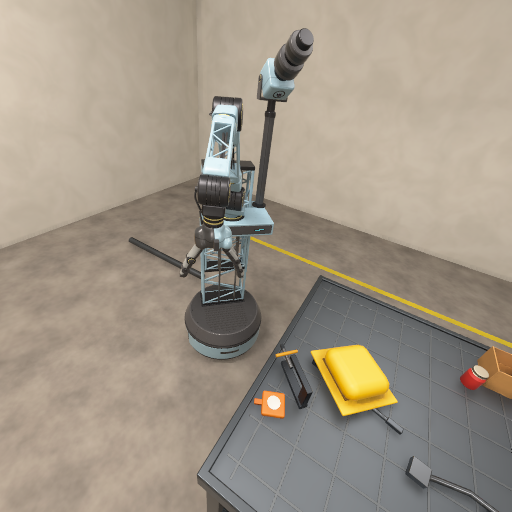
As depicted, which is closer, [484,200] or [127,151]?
[484,200]

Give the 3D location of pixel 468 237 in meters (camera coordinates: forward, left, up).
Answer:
(3.286, -2.720, 0.237)

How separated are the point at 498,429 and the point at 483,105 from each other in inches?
123.22

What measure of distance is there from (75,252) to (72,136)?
1.331 meters

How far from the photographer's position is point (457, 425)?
3.340 ft

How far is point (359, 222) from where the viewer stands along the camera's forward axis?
390.5 cm

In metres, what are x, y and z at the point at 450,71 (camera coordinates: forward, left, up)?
(2.679, -2.030, 1.925)

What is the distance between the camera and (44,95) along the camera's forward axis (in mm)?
2579

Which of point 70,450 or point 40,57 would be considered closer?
point 70,450

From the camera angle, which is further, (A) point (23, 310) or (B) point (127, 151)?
(B) point (127, 151)

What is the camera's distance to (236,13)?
3.425 meters

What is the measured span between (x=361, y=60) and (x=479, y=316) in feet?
10.317

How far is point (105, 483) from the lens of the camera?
1.360 metres

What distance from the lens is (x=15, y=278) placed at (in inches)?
95.84

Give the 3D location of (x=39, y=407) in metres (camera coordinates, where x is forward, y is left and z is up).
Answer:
(1.606, 1.355, -0.948)

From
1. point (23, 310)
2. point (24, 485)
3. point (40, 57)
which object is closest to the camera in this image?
point (24, 485)

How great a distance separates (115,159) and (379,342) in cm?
375.1

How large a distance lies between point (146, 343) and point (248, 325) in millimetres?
841

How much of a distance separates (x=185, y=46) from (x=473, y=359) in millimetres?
4809

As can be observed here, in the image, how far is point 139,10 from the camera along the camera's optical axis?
3031 millimetres

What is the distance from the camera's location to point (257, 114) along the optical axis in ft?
12.859

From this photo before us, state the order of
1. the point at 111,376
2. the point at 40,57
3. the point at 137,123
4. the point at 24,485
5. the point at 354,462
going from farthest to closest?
the point at 137,123
the point at 40,57
the point at 111,376
the point at 24,485
the point at 354,462

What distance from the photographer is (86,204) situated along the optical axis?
3.357 m
